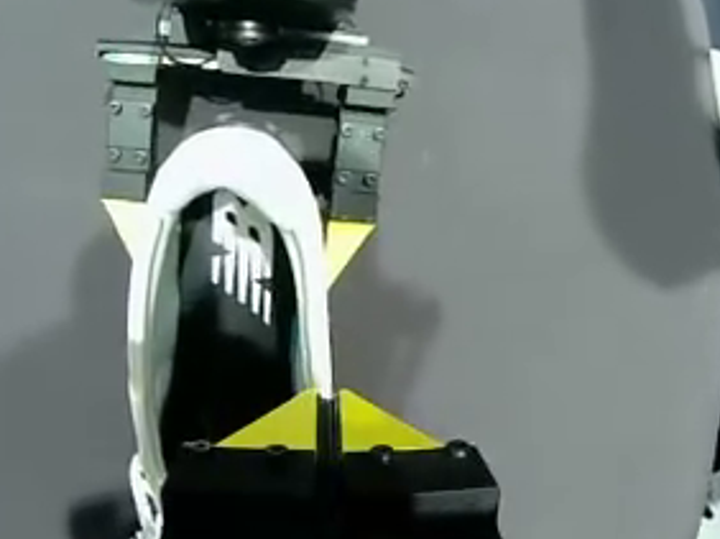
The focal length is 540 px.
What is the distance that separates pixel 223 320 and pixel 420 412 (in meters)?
0.127

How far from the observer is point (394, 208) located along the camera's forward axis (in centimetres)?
29.5

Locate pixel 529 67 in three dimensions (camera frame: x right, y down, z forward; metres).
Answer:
(0.107, -0.123, 0.309)

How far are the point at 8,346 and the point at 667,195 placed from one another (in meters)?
0.428

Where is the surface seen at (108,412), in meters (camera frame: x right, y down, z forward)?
(-0.136, 0.082, 0.267)

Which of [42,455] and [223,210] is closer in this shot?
[223,210]

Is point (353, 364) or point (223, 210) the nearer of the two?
point (223, 210)

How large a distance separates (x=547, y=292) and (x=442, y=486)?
0.255 meters

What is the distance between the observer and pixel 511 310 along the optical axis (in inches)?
12.24

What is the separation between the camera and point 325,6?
14.8 centimetres

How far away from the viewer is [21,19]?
0.246 metres

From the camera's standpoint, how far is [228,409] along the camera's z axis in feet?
0.802

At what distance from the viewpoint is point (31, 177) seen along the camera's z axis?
0.254m

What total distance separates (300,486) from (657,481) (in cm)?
37.2

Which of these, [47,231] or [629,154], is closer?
[47,231]

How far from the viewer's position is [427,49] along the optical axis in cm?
29.6

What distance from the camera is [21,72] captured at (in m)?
0.249

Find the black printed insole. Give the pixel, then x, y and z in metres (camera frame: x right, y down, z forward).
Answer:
(241, 277), at (-0.053, 0.004, 0.241)
